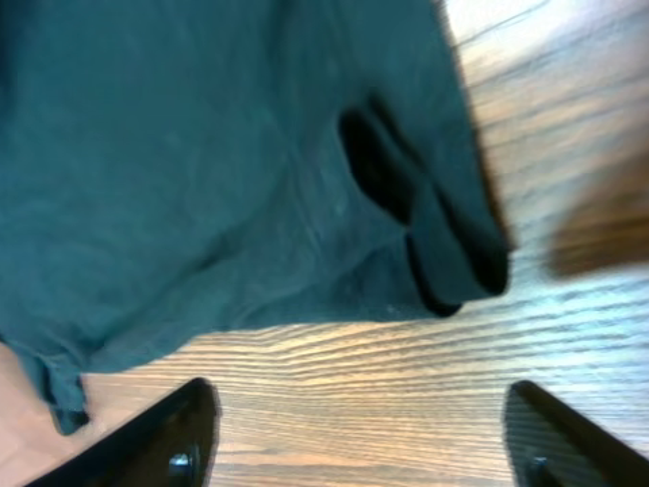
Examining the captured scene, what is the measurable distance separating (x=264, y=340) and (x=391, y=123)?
0.396ft

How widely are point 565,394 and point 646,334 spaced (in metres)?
0.031

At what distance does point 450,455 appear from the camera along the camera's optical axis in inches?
6.39

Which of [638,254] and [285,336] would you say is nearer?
[638,254]

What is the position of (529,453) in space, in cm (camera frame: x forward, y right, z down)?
(8.0, 3.9, 4.0)

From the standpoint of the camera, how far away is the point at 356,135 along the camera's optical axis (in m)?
0.105

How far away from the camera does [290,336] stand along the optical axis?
7.02 inches

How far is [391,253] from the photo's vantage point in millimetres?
117

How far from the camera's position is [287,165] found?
122mm

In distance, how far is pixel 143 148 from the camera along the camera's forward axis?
15.3cm

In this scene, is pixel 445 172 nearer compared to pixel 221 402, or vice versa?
pixel 445 172

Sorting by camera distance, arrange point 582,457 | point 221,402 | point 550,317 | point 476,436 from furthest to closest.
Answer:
point 221,402 > point 476,436 > point 550,317 > point 582,457

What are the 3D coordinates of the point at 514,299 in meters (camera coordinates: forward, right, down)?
(0.110, 0.049, 0.015)

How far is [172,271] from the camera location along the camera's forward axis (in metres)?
0.180

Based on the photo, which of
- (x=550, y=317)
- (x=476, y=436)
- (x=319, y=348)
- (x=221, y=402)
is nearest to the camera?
(x=550, y=317)

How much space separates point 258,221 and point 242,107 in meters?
0.035

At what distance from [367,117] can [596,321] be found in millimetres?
74

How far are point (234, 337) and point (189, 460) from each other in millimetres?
121

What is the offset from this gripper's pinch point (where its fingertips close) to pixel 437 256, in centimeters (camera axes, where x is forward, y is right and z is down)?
(1.5, 2.1, -3.1)

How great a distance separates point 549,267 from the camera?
0.100 metres

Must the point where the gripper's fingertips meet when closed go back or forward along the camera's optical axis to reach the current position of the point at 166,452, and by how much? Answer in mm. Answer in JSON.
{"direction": "back", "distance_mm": 20}

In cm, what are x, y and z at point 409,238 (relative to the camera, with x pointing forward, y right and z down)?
(11.2, 2.2, -0.1)

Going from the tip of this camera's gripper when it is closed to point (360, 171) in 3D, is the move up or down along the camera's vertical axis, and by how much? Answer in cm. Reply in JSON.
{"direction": "up", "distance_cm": 5.3}

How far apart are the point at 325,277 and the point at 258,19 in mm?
72

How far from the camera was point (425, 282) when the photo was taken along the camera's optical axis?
0.380 feet

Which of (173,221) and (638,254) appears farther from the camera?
(173,221)

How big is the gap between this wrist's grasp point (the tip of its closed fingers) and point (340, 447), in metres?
0.128
